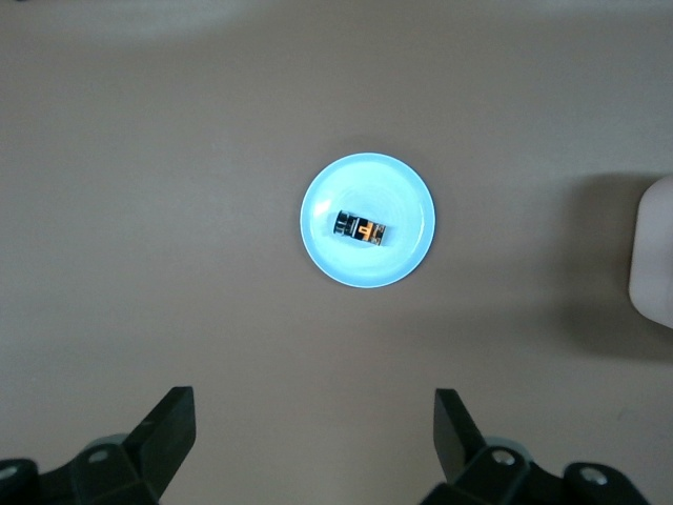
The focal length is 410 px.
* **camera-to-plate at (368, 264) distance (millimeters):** 581
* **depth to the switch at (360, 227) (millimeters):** 544
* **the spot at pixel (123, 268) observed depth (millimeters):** 606
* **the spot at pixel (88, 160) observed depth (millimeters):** 598
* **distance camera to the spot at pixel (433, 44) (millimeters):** 556
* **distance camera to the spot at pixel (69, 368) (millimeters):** 622
